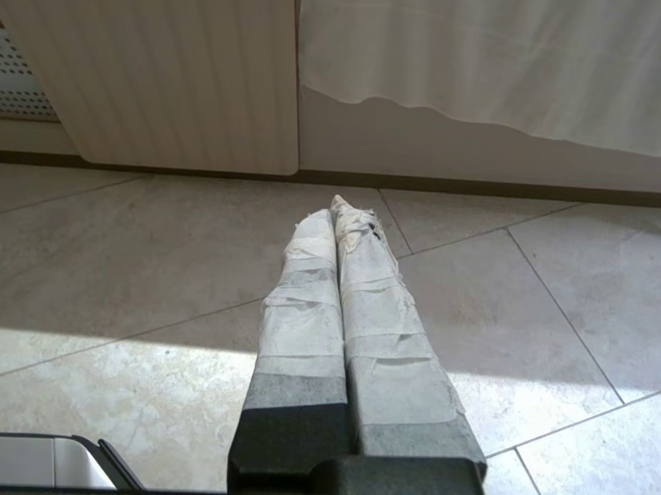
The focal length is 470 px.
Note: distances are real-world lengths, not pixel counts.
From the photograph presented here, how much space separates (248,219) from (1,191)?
0.508m

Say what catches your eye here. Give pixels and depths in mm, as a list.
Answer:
- white sheer cloth (527, 64): 654 mm

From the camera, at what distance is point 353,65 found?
2.162ft

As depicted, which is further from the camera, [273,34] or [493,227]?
[493,227]

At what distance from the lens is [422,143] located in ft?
2.633

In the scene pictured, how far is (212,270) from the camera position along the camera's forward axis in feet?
2.662

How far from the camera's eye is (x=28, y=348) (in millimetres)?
725

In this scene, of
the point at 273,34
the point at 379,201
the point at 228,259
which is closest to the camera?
the point at 273,34

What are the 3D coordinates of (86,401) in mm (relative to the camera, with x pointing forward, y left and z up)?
(686, 371, -234)

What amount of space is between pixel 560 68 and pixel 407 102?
20.5cm

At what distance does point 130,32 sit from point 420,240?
56.9cm

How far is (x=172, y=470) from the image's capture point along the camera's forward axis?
0.641 m

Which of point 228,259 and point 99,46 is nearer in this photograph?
point 99,46

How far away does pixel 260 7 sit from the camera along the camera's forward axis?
584mm

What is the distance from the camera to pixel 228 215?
0.876 meters

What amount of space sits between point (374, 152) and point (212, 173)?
32.7 centimetres

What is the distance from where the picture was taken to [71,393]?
0.691 metres

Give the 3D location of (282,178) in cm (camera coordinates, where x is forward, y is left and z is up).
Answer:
(92.3, 9.7, 13.6)
